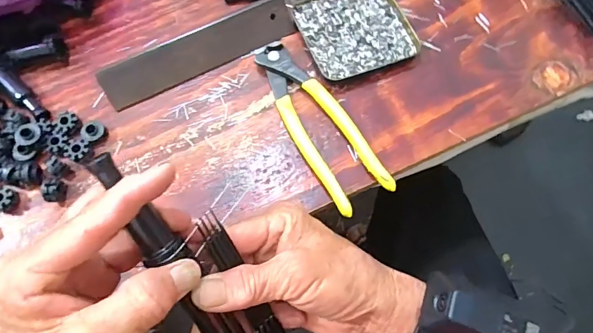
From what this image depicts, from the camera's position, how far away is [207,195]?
0.326m

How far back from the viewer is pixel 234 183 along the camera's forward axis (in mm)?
330

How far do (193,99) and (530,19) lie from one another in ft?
1.065

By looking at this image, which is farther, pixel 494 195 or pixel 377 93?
pixel 494 195

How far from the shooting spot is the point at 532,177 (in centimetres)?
104.6

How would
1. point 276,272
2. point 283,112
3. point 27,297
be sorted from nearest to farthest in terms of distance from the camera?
point 27,297 < point 276,272 < point 283,112

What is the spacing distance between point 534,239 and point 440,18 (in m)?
0.900

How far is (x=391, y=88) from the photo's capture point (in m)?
0.354

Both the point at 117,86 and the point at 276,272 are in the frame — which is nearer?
the point at 276,272

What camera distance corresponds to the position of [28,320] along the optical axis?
178 mm

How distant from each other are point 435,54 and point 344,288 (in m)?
0.238

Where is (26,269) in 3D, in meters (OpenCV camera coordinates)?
(-0.117, 0.045, 0.179)

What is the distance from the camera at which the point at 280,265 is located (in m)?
0.232

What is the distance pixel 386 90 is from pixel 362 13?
0.267ft

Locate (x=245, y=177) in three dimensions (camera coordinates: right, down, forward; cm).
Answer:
(-4.2, 0.9, 33.1)

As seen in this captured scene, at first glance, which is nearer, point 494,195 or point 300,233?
point 300,233

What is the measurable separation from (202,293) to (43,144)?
0.680ft

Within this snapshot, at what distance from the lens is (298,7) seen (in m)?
0.375

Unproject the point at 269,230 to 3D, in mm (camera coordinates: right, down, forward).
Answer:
(-17, 40, 257)

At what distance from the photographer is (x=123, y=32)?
38.5 centimetres

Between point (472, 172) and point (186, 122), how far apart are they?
0.993 meters

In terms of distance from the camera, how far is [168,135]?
34.6 cm

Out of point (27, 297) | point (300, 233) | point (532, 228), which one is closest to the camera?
point (27, 297)
